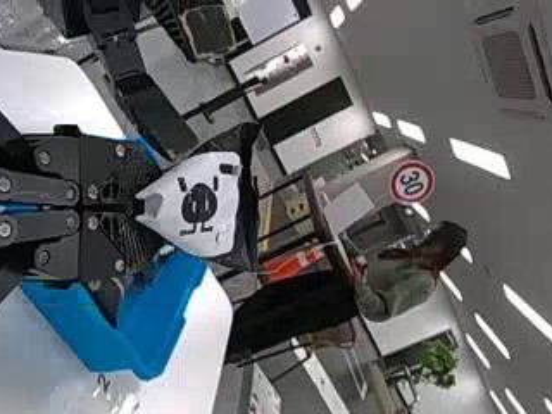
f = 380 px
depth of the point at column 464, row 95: 12 feet.
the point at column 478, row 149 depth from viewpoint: 13 feet.
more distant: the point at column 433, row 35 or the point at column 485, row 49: The point at column 433, row 35.
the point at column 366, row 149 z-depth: 24 feet.
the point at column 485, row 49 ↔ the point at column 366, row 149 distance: 14 feet.
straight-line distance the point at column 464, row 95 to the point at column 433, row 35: 2 feet.
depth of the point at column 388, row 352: 25 feet.
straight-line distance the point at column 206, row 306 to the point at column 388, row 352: 26 feet.
